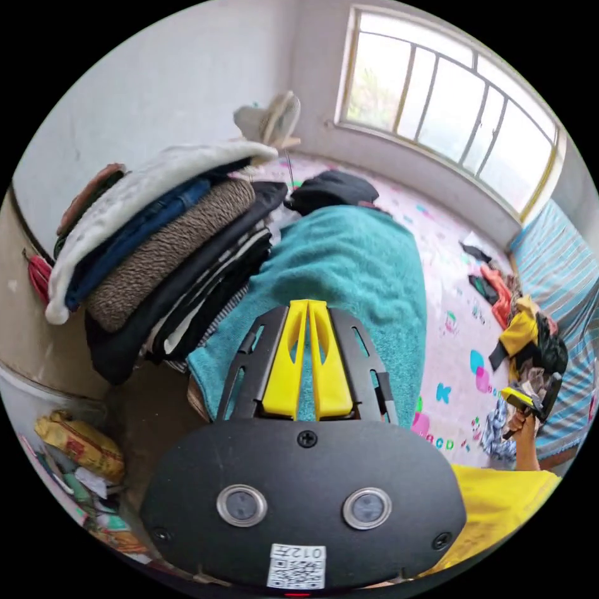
Looking at pixel (x=203, y=317) and pixel (x=149, y=317), what sits nearer the lens is pixel (x=149, y=317).
Pixel (x=343, y=257) sits 0.284 m from the camera.
A string stretched from pixel (x=210, y=404) to pixel (x=203, y=317) would measure 0.193 m.
Going straight from pixel (x=343, y=257) to pixel (x=420, y=319) covers 0.165 m.
From the lens, pixel (x=210, y=404) is about 0.212 m away.
The camera depth at pixel (x=182, y=287) is 0.291 m.
Taking depth into account, pixel (x=182, y=287) and pixel (x=149, y=317) are 0.084 m apart.
The distance between the camera and pixel (x=420, y=319) comes out to 0.253 m.
